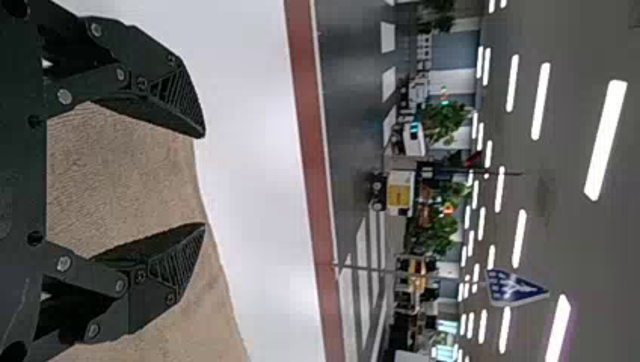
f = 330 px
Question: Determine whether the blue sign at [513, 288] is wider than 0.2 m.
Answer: Yes.

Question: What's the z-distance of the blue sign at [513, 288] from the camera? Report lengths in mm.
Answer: It's 2893 mm away.

